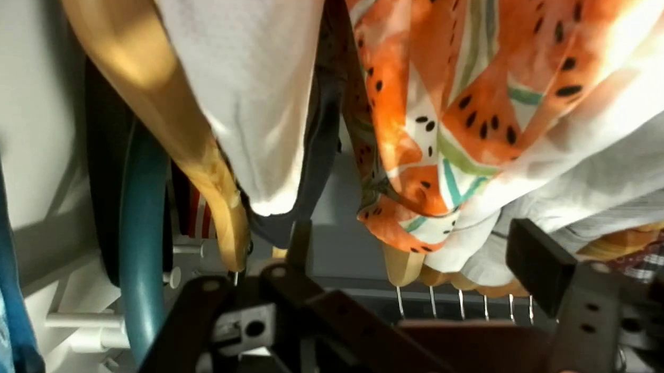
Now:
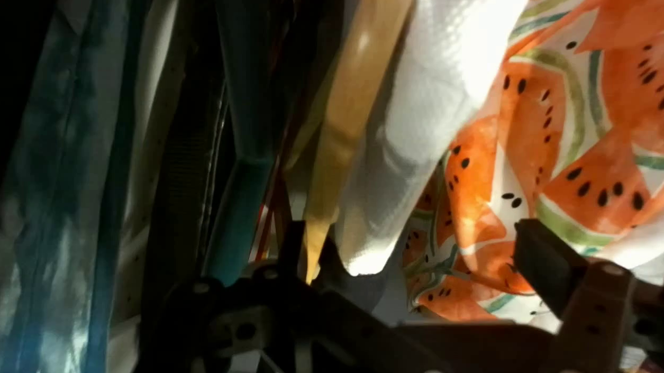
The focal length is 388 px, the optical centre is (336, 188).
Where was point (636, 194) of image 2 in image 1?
[510, 128]
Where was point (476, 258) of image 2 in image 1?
[400, 180]
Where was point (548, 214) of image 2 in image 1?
[445, 143]
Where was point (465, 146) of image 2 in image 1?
[378, 67]
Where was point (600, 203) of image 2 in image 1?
[482, 136]
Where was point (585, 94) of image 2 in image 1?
[483, 7]
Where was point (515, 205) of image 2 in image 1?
[429, 129]
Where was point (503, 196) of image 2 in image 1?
[417, 120]
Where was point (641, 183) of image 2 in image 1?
[513, 117]
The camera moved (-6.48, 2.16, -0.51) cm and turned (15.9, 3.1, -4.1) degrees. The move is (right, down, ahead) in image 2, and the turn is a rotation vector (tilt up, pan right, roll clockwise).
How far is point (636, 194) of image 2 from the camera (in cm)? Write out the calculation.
Same point in image 1: (510, 128)
Lens distortion: small
With the camera's turn undone = (510, 128) rotated by (-15.9, -3.1, 4.1) degrees = (485, 248)
Parallax in x = 485 - 636 = -151 px
Pixels from centre = 485 - 336 = 149 px
Depth = (focal length * move right - pixels from centre * move ahead) / parallax = (388 * (-6.48) - 149 * (-0.51)) / (-151) = (-2514.24 - (-75.99)) / (-151) = -2438.25 / (-151) = 16.1 cm
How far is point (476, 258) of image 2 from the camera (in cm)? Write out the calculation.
Same point in image 1: (400, 180)
Lens distortion: small
With the camera's turn undone = (400, 180) rotated by (-15.9, -3.1, 4.1) degrees = (377, 294)
Parallax in x = 377 - 476 = -99 px
Pixels from centre = 377 - 336 = 41 px
Depth = (focal length * move right - pixels from centre * move ahead) / parallax = (388 * (-6.48) - 41 * (-0.51)) / (-99) = (-2514.24 - (-20.91)) / (-99) = -2493.33 / (-99) = 25.2 cm
